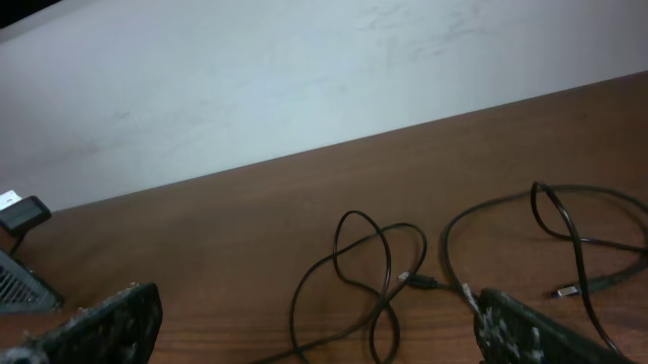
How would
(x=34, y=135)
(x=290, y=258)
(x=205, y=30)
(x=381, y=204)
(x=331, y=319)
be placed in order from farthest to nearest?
(x=34, y=135) > (x=205, y=30) > (x=381, y=204) > (x=290, y=258) > (x=331, y=319)

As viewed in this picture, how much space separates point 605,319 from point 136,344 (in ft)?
0.95

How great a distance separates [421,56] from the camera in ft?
1.77

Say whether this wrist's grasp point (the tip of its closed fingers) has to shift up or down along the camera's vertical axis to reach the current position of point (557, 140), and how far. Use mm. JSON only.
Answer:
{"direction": "up", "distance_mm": 88}

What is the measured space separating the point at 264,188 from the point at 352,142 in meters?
0.19

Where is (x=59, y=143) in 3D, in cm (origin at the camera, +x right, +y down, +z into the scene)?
(-58.6, -8.5, 72.8)

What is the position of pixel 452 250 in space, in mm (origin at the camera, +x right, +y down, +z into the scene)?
(129, 68, 322)

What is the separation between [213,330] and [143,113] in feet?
1.66

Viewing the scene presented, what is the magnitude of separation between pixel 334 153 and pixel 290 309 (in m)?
0.34

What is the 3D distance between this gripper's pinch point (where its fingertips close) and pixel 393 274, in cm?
24.2

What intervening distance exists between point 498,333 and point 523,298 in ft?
0.71

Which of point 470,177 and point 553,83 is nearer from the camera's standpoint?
point 470,177

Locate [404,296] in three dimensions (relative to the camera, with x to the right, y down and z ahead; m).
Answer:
(0.075, 0.104, 0.294)

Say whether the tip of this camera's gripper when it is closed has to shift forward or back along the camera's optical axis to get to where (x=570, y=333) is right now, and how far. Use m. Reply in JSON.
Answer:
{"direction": "back", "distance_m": 0.029}

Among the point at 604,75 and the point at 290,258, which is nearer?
the point at 290,258

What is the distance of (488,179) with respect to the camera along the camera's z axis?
0.40m

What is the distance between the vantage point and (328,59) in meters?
0.56

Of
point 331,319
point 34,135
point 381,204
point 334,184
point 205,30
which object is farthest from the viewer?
point 34,135

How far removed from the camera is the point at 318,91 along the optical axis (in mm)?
591

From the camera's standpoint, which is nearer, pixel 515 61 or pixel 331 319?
pixel 331 319

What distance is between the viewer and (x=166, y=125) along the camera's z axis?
0.67 m

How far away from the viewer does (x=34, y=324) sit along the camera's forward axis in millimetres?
438

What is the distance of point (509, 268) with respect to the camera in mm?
283

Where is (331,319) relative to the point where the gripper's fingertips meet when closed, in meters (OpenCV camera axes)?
(0.010, 0.091, 0.203)

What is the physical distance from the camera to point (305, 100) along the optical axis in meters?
0.60

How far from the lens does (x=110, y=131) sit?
27.31 inches

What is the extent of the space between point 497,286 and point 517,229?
2.97 inches
